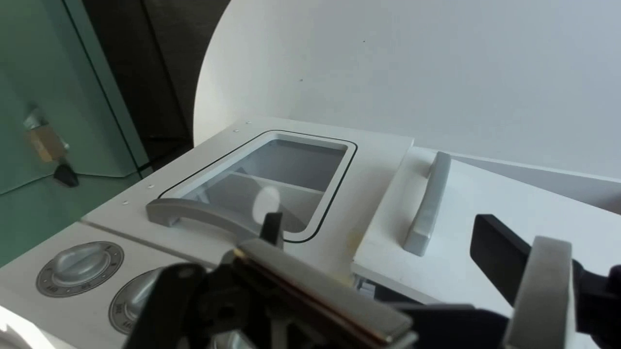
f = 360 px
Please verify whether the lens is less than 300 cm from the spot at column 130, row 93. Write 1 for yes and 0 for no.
1
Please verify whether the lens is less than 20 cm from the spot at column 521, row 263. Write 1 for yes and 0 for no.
1
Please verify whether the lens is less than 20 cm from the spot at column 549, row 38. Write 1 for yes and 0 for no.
0
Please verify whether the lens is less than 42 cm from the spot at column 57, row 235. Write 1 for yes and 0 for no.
1
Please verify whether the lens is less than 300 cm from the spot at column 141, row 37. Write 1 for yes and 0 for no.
1
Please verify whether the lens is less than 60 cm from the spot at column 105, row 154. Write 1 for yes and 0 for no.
0
